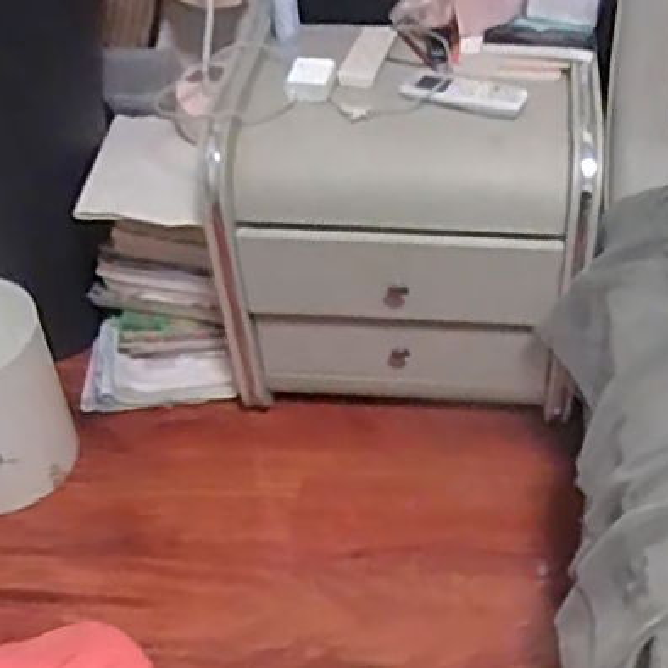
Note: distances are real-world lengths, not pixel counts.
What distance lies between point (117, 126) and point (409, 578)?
0.72 meters

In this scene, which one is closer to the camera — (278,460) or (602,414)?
(602,414)

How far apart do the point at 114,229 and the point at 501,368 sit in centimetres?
58.2

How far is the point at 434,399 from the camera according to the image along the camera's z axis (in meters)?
1.37

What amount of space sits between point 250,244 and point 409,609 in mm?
487

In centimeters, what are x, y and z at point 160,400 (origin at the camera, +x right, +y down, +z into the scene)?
(-25.2, 9.8, 146.5)

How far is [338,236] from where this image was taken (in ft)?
3.83

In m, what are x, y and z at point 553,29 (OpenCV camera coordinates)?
(0.274, -0.380, 1.202)

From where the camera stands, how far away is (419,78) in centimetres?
119.8

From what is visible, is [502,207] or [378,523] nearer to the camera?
[502,207]

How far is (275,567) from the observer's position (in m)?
1.27

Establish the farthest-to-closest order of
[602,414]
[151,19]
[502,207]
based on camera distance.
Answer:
[151,19] > [502,207] > [602,414]

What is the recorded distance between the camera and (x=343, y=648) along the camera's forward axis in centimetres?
117.6

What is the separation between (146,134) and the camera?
53.50 inches

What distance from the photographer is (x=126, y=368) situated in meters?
1.48

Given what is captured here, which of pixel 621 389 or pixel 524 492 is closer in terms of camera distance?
pixel 621 389

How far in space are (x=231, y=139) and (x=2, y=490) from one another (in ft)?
1.87

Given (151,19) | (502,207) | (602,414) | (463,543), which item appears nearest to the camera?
(602,414)

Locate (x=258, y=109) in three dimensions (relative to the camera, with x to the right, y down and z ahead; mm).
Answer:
(-89, -269, 1187)

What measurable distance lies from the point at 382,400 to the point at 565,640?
51.4 cm

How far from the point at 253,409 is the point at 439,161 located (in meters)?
0.48

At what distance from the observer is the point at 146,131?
1.36 m

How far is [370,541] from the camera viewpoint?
127.1 centimetres
